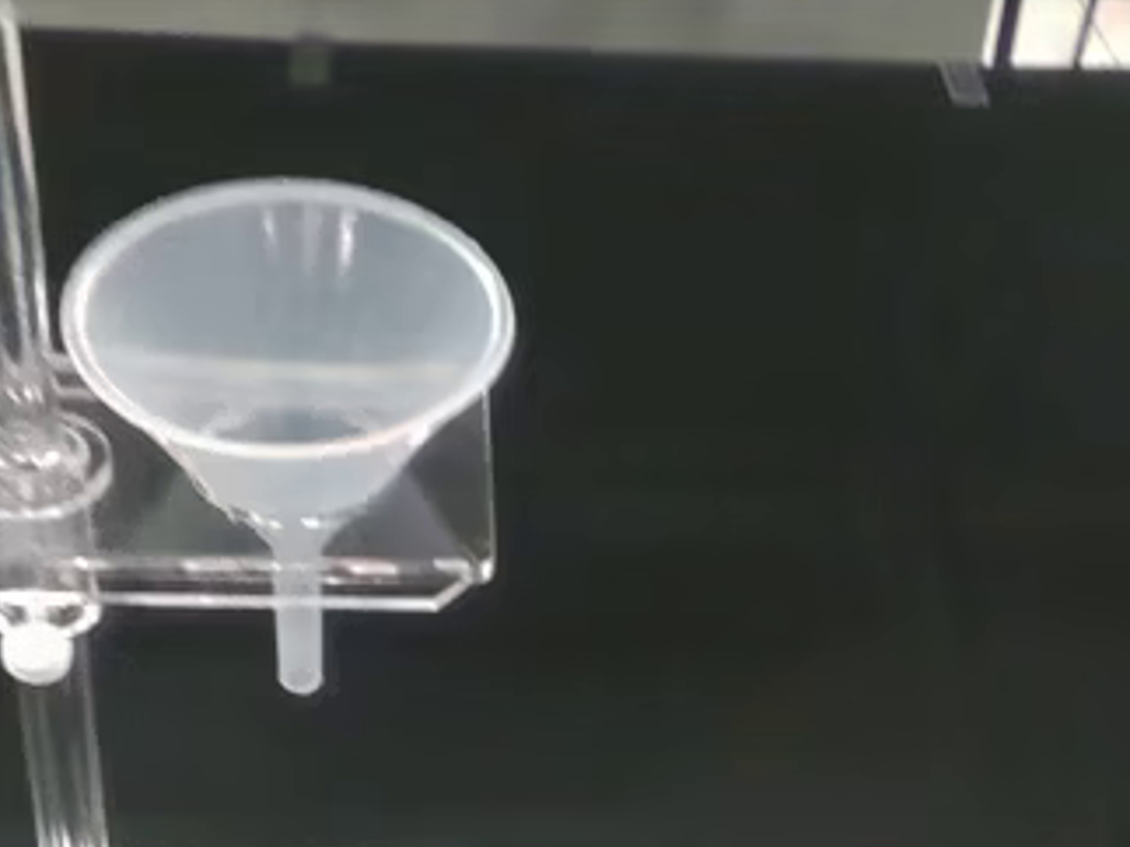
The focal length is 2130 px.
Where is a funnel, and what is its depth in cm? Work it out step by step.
Position in the image: (292, 330)
Opposite edges: (189, 476), (500, 273)
Size in the image = √((500 - 189)² + (476 - 273)²) = 371 px
True size ≈ 7.9 cm
Distance = focal length · true size / size in the image = 2130 · 7.9 / 371 = 45.4 cm
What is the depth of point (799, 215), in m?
0.921
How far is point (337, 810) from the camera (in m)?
0.635
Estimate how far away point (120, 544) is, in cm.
43.9
